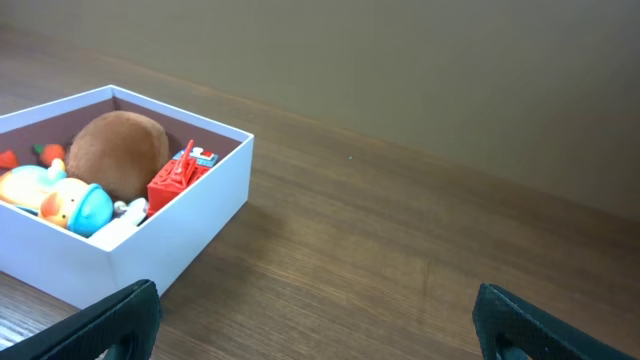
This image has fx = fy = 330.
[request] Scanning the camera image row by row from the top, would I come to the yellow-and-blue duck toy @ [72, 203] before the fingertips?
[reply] Yes
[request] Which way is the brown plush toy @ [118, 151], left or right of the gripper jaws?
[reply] Left
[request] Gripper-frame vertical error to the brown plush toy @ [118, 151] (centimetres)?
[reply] 3.3 centimetres down
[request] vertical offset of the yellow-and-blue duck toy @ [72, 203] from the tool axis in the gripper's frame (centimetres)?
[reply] 6.3 centimetres down
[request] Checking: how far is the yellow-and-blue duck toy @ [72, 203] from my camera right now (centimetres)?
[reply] About 27.7 centimetres
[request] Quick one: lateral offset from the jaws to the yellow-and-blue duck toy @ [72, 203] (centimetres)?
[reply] 21.2 centimetres left
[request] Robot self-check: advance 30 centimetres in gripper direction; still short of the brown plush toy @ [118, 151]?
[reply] No
